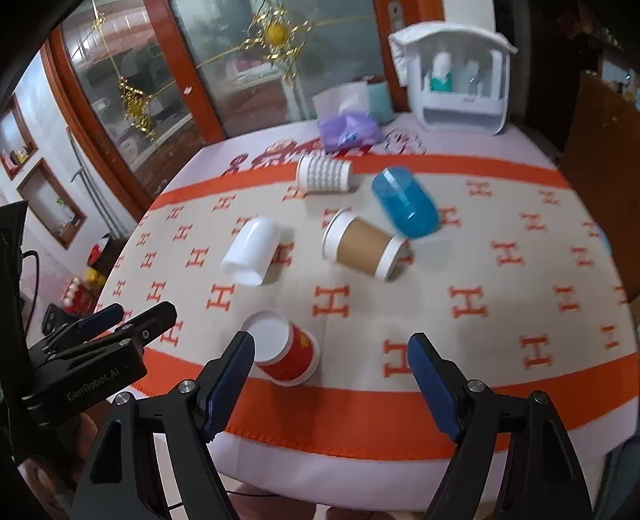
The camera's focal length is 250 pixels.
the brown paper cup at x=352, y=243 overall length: 9.0 centimeters.
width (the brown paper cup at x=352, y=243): 5.9 centimeters.
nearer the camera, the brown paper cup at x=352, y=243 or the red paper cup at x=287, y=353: The red paper cup.
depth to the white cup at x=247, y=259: 31.7 centimeters.
